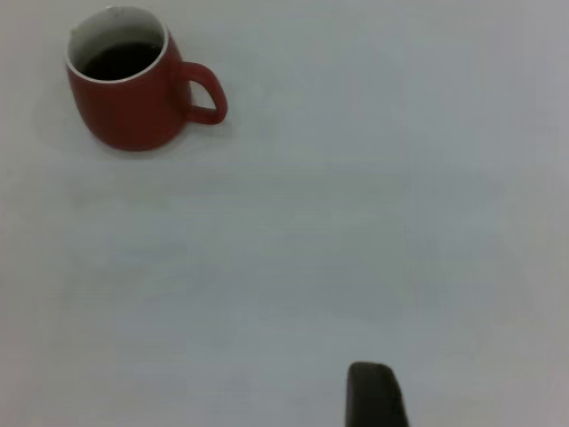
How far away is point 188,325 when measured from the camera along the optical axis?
1.635 feet

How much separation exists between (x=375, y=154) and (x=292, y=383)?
0.205m

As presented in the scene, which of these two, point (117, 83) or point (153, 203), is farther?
point (153, 203)

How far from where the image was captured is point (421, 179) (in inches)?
22.07

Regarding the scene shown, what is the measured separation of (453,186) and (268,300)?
177 millimetres

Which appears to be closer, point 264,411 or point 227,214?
point 264,411

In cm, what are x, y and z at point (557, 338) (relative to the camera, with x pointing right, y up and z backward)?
(19.2, -8.9, -49.6)

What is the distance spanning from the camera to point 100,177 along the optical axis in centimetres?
56.0

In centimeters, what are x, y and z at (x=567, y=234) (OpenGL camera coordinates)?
(21.5, -1.6, -53.7)

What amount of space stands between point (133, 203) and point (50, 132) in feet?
0.346

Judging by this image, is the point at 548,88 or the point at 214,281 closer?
the point at 214,281

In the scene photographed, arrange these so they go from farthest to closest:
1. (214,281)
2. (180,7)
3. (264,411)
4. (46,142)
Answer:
1. (180,7)
2. (46,142)
3. (214,281)
4. (264,411)

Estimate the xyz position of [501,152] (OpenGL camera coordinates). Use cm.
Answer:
(17.8, 5.0, -57.4)

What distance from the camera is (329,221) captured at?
541mm

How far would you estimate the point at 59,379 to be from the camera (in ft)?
1.569

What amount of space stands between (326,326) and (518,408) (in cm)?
13.9

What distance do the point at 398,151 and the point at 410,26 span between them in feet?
0.461

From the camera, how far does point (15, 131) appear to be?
0.582 m

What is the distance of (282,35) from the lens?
0.638 metres

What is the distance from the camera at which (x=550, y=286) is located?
51.6 centimetres

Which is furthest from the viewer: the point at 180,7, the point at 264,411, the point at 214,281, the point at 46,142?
the point at 180,7

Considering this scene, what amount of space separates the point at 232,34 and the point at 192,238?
21.4 centimetres

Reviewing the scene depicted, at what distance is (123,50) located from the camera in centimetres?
56.3
